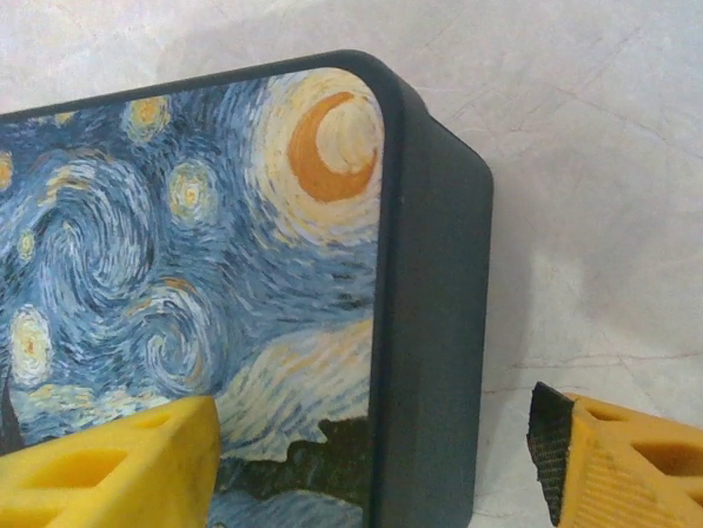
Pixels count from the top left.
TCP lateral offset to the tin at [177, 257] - Left: 4.4 cm
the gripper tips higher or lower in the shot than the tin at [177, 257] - Lower
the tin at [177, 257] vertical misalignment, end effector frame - Up: 2.5 cm
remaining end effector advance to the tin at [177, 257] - 2.2 cm
